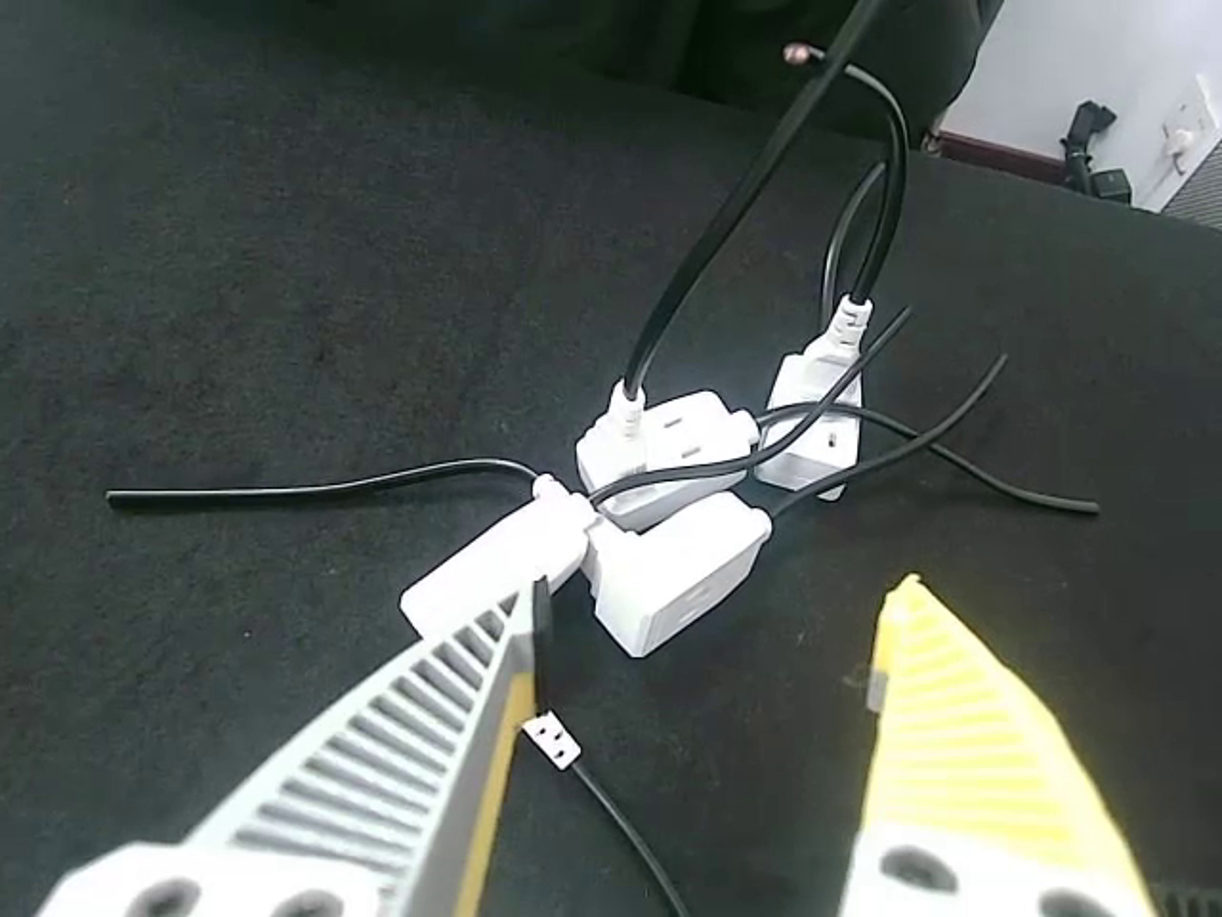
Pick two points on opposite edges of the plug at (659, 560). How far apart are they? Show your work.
True span ≈ 5.1 cm
Endpoints: (596, 607), (742, 502)
Span in pixels = √((742 - 596)² + (607 - 502)²) = 180 px
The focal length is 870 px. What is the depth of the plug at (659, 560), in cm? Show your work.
Depth = focal length × true span / span in pixels = 870 × 5.1 / 180 = 24.6 cm
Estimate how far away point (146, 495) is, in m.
0.25
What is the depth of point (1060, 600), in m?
0.28
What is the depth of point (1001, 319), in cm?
35.2
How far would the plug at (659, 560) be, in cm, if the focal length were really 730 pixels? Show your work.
Depth = focal length × true span / span in pixels = 730 × 5.1 / 180 = 20.7 cm
